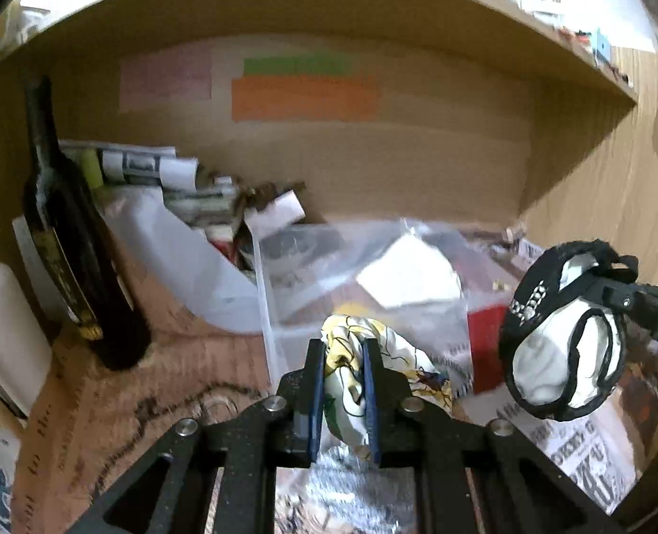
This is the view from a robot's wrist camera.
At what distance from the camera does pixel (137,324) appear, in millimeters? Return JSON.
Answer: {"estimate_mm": 248}
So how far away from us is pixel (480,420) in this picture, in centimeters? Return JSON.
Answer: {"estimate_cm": 19.4}
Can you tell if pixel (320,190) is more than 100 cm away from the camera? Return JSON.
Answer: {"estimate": false}
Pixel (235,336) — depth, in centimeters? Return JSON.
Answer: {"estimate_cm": 28.2}
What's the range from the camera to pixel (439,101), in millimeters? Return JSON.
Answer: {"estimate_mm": 368}
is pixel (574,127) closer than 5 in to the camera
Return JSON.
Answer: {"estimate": false}
